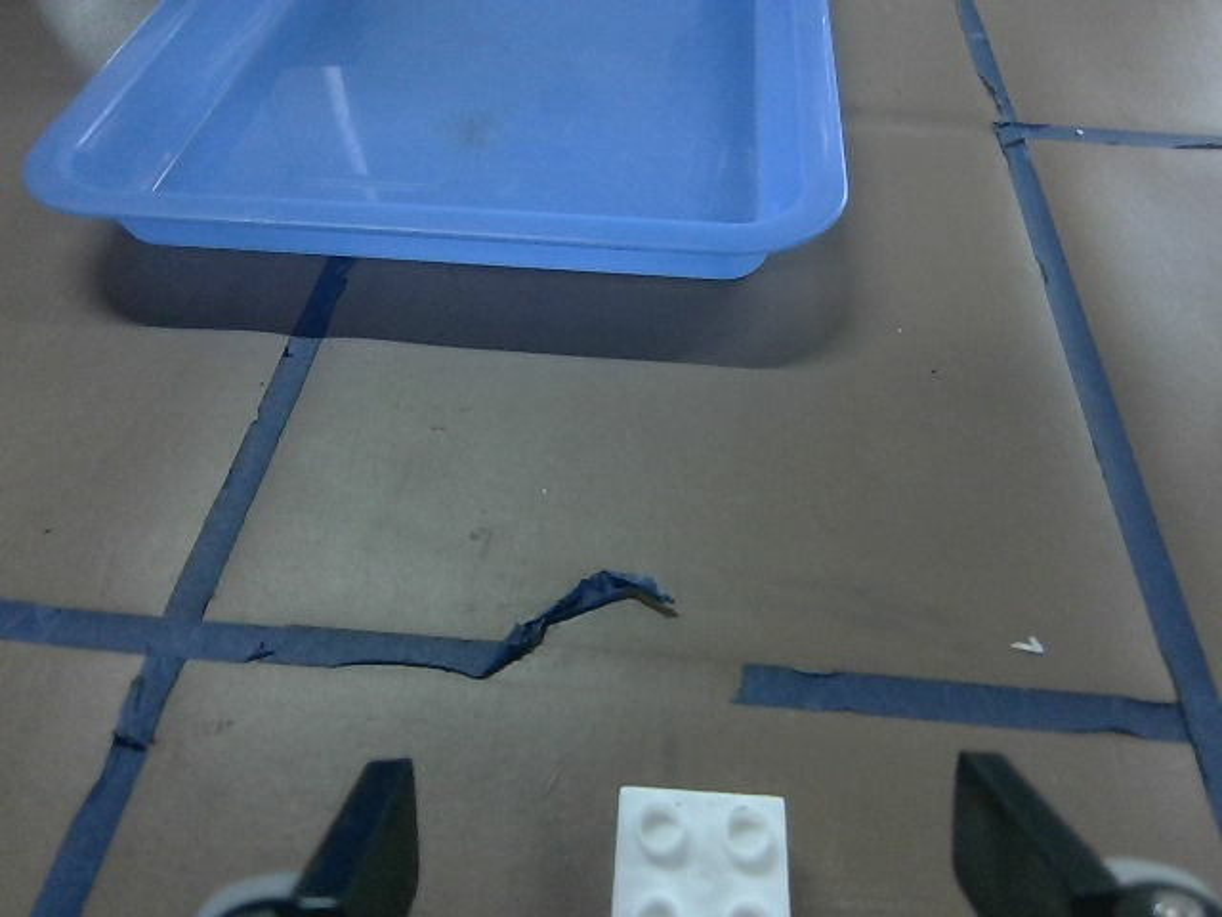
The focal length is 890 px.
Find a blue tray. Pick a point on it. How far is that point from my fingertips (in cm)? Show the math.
Where the fingertips would meet: pixel (680, 778), depth ≈ 16.0 cm
Blue tray: pixel (579, 134), depth ≈ 34.4 cm
Ahead = object depth − fingertip depth = 34.4 − 16.0 = 18.4 cm
Right of the fingertips ≈ -2.6 cm
Down from the fingertips ≈ -18.3 cm
Straight-line distance = √(ahead² + right² + down²) = √(18.4² + (-2.6)² + (-18.3)²) = 26.1 cm
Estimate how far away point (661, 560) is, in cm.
22.6
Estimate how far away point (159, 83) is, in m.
0.331
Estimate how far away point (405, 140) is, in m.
0.342
